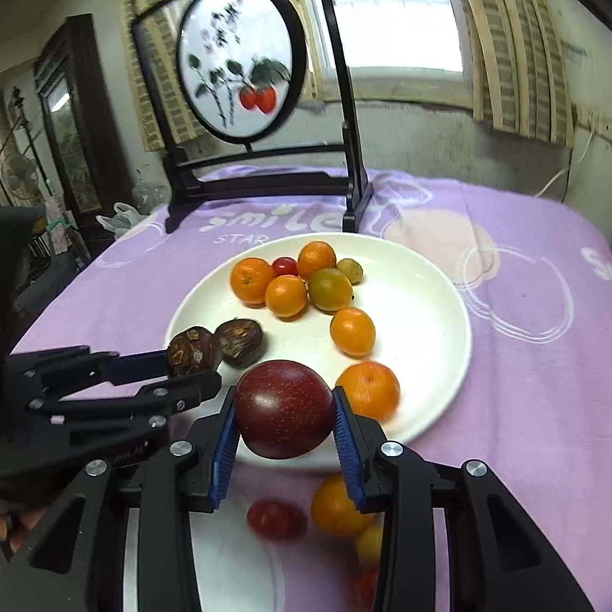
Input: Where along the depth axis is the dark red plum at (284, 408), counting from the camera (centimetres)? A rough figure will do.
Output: 9 centimetres
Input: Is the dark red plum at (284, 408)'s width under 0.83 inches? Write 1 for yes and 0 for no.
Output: 0
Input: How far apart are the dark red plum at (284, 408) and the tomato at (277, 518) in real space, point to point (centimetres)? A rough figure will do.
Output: 9 centimetres
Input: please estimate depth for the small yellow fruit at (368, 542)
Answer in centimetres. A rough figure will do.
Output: 12 centimetres
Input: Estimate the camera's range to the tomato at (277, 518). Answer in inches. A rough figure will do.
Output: 5 inches
